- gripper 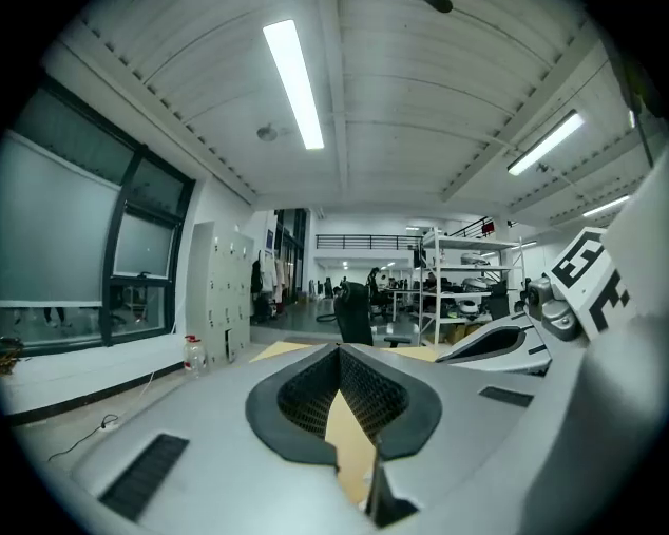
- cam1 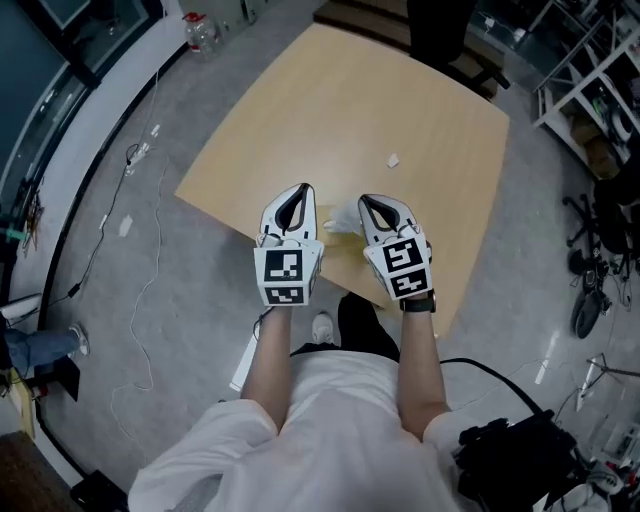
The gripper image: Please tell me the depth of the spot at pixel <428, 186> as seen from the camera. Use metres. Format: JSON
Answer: {"answer_m": 2.37}
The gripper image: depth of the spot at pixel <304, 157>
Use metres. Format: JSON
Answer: {"answer_m": 1.95}
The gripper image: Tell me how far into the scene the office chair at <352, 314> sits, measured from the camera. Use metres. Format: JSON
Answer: {"answer_m": 1.24}
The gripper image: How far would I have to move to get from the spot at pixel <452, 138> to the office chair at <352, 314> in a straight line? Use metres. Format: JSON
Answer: {"answer_m": 2.29}
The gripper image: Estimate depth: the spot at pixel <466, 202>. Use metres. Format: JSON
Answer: {"answer_m": 2.48}
